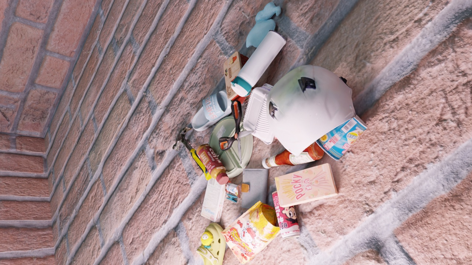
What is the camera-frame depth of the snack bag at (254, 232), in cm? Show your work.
Edge pixels: (230, 249), (275, 212)
True span across the view: about 17.9 cm
Apparent span = sqrt((275 - 230)^2 + (249 - 212)^2) = 58 px
Focal length: about 340 px
Depth = focal length * true span / apparent span = 340 * 17.9 / 58 = 104.9 cm
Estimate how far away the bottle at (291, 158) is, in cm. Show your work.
Edge pixels: (262, 165), (322, 149)
True span across the view: about 17.9 cm
Apparent span = sqrt((322 - 262)^2 + (165 - 149)^2) = 62 px
Depth = focal length * true span / apparent span = 340 * 17.9 / 62 = 98.2 cm
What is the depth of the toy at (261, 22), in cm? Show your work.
Edge pixels: (273, 3), (254, 47)
True span across the view: about 16.5 cm
Apparent span = sqrt((273 - 254)^2 + (47 - 3)^2) = 48 px
Depth = focal length * true span / apparent span = 340 * 16.5 / 48 = 116.9 cm
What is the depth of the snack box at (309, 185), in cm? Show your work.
Edge pixels: (277, 194), (334, 179)
True span across the view: about 15.9 cm
Apparent span = sqrt((334 - 277)^2 + (194 - 179)^2) = 59 px
Depth = focal length * true span / apparent span = 340 * 15.9 / 59 = 91.6 cm
